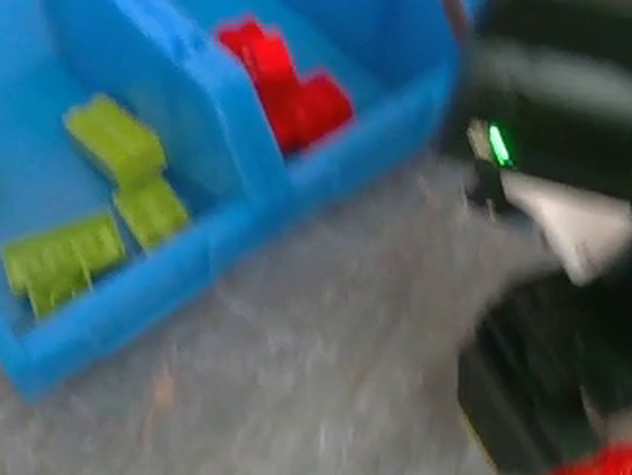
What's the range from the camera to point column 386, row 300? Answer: Looks like 16.6 inches.
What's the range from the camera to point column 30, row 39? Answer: Looks like 19.3 inches.
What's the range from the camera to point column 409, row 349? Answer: Looks like 15.9 inches.
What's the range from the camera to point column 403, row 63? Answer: Looks like 19.0 inches.
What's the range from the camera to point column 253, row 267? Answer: Looks like 16.9 inches.
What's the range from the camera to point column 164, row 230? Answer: Looks like 16.5 inches.
